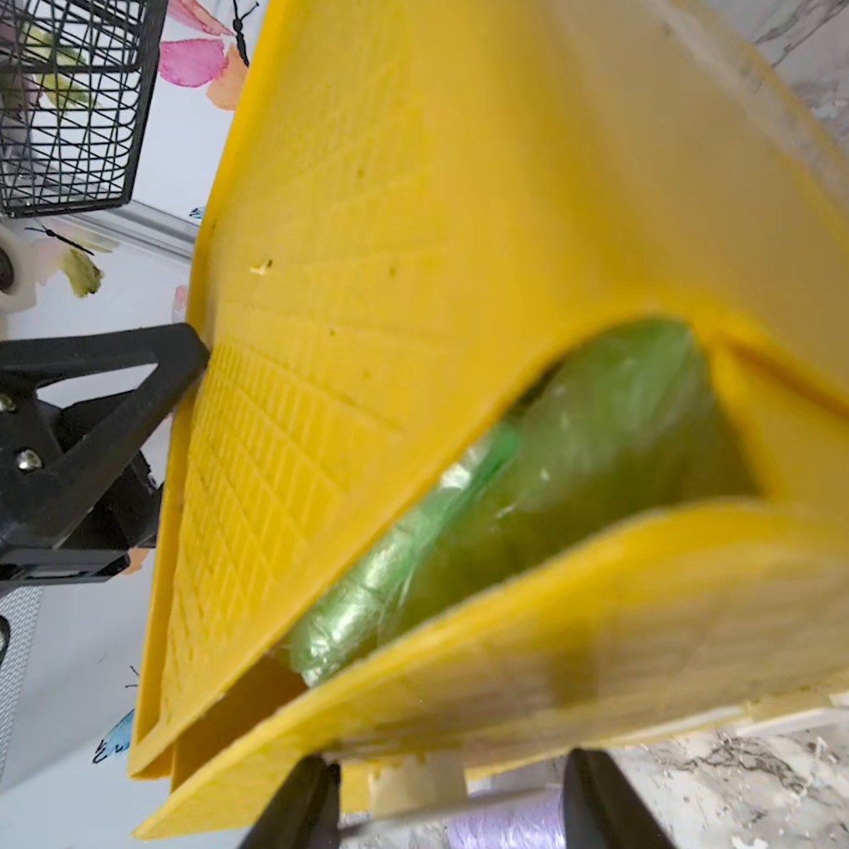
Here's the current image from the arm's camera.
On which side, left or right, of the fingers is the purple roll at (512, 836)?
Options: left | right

right

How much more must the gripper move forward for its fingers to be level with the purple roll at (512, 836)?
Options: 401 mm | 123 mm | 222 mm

123 mm

